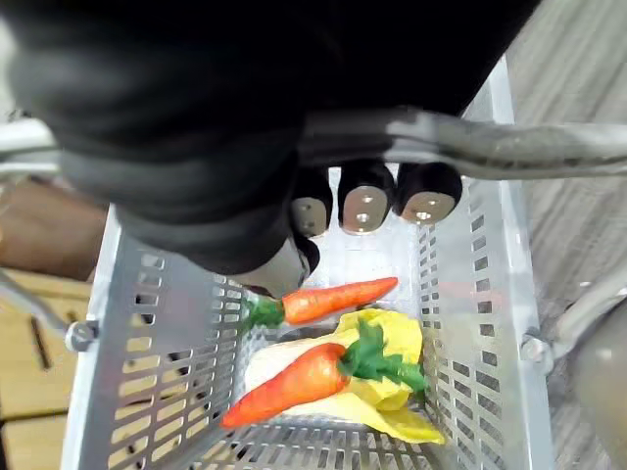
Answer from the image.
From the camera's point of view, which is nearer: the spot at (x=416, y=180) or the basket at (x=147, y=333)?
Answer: The spot at (x=416, y=180).
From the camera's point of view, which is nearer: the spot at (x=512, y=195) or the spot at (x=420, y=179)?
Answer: The spot at (x=420, y=179).
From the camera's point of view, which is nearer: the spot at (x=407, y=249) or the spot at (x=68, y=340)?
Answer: The spot at (x=68, y=340).
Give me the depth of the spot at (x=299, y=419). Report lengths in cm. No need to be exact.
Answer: 29 centimeters.
